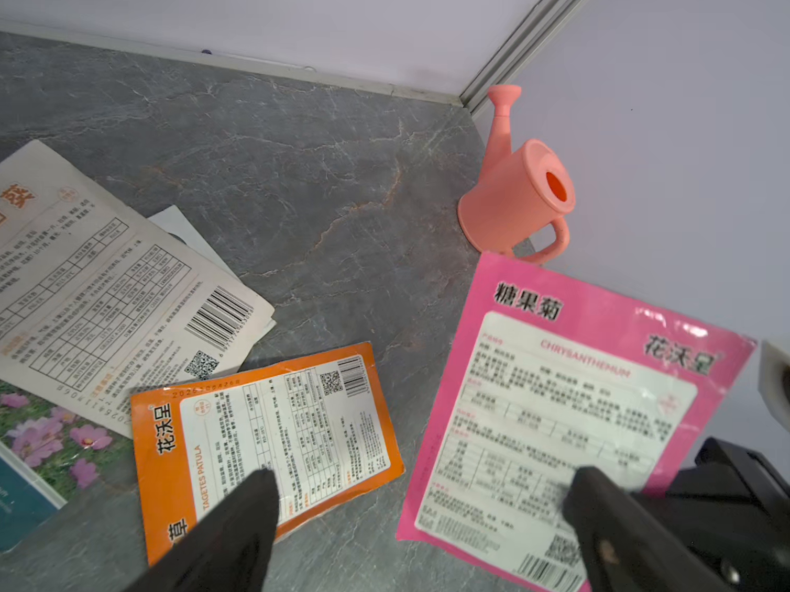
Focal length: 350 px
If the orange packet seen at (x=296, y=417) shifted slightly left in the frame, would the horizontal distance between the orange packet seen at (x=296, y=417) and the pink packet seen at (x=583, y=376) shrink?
no
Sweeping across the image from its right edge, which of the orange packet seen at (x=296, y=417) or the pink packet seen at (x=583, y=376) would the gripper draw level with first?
the pink packet
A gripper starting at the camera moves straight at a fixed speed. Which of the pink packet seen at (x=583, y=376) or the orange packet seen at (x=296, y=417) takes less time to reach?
the pink packet
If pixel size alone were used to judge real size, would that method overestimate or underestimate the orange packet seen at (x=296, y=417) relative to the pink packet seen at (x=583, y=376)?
underestimate
